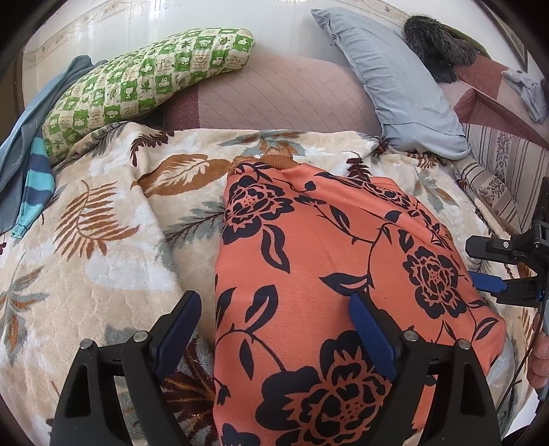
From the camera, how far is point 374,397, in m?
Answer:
Close to 0.076 metres.
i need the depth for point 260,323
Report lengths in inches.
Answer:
Close to 3.9 inches.
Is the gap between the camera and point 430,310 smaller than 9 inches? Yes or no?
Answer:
yes
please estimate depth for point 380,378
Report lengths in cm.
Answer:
Close to 8.4 centimetres.
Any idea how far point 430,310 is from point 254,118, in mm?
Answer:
Looks like 474 millimetres.
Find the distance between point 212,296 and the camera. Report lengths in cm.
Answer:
Maybe 16.3 centimetres.
